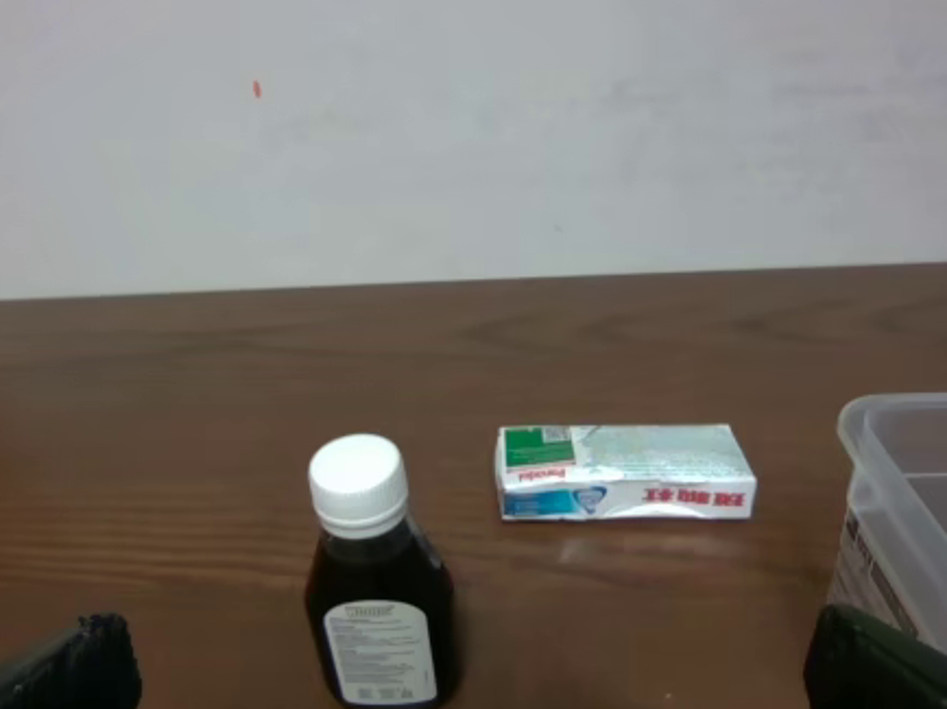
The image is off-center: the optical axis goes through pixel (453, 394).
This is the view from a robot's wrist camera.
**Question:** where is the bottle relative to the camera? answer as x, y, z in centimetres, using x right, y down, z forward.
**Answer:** (-2.5, 6.5, 23.3)

